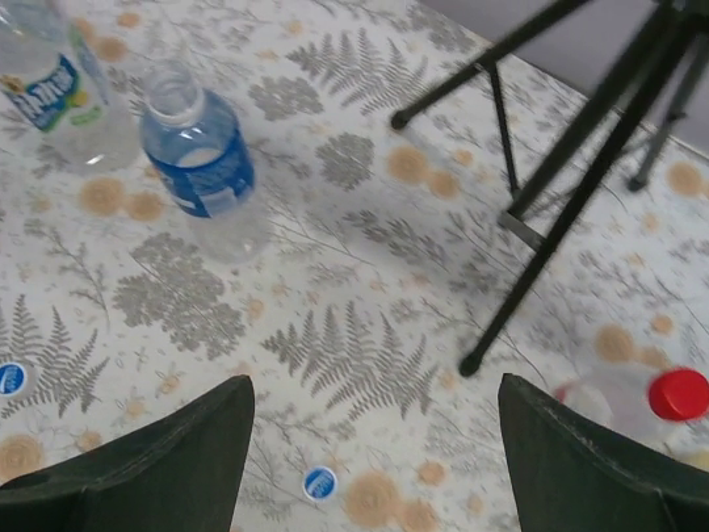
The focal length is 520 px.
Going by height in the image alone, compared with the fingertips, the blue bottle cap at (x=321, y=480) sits lower.
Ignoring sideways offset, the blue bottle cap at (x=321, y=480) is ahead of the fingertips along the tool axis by 3.5 inches.
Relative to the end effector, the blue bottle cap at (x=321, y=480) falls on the left.
